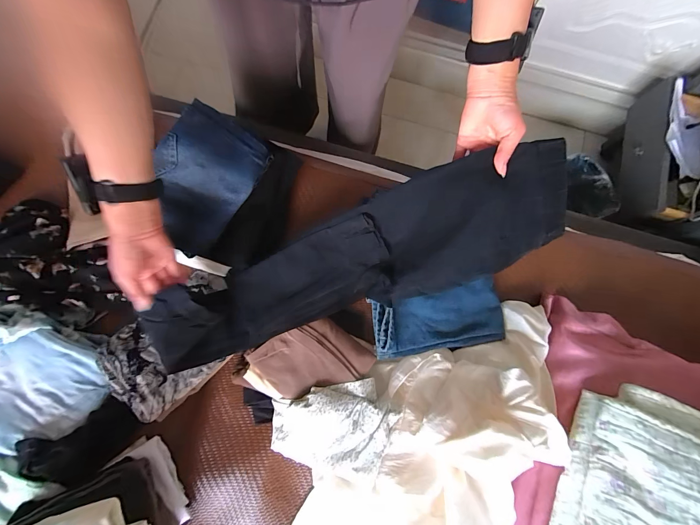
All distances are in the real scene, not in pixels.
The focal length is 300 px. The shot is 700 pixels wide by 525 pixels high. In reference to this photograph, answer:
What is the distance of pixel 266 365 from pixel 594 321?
1.979 ft

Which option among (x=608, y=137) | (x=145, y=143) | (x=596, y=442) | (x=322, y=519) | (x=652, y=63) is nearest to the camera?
(x=145, y=143)

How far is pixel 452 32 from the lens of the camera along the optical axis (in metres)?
1.03

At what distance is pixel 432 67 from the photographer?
1.09m

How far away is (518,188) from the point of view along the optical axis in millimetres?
404

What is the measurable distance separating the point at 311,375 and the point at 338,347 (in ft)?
0.23

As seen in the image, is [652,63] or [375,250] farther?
[652,63]

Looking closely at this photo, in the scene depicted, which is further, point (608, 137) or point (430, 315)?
point (608, 137)

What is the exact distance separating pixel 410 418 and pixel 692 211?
0.84 metres

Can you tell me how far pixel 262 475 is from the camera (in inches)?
21.49

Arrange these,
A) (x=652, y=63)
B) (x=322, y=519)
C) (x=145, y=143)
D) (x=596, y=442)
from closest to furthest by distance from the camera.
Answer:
(x=145, y=143), (x=596, y=442), (x=322, y=519), (x=652, y=63)

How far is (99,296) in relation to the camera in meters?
0.59

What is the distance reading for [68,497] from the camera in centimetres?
45.8

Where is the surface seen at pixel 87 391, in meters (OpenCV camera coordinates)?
(-0.472, 0.231, 0.536)

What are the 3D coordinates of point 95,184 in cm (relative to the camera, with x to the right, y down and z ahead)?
(-28.8, -8.9, 33.9)

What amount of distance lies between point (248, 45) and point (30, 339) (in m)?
0.66

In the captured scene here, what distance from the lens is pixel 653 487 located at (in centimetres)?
40.5

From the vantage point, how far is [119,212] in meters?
0.36

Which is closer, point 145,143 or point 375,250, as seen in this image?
point 145,143

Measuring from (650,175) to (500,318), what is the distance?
0.58 meters

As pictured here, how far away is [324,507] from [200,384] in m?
0.31

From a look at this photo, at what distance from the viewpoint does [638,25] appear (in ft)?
2.53

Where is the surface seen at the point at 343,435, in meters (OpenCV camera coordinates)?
(-0.011, 0.296, 0.512)
